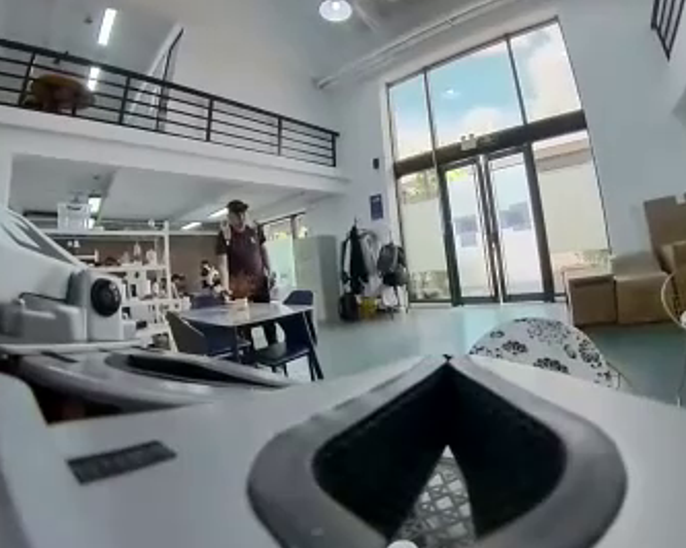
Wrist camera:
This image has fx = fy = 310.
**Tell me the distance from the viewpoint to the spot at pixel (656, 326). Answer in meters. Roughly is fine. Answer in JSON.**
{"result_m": 1.8}

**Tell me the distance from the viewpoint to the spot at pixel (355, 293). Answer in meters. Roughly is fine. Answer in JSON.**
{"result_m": 4.9}

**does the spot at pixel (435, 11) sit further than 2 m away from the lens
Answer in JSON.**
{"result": true}

